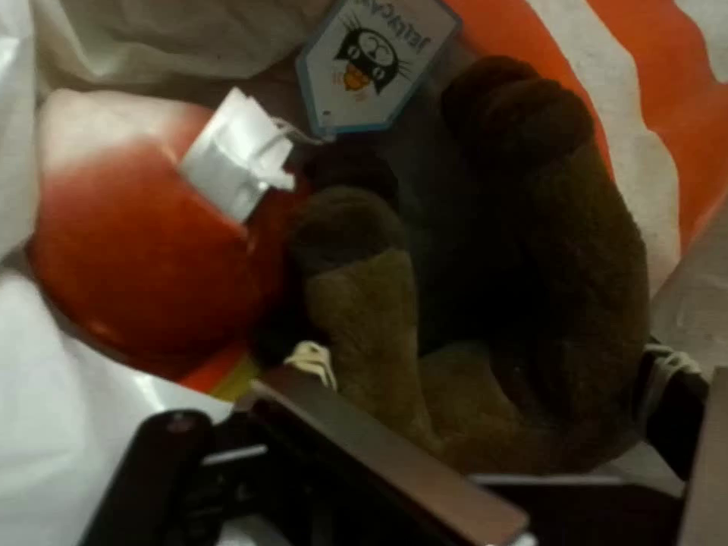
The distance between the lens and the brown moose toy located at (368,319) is 5.4 inches.
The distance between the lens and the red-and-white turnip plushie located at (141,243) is 5.2 inches.
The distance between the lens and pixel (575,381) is 5.7 inches.
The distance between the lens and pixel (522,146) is 5.4 inches.
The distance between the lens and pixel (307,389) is 4.4 inches.
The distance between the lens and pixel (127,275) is 5.2 inches.
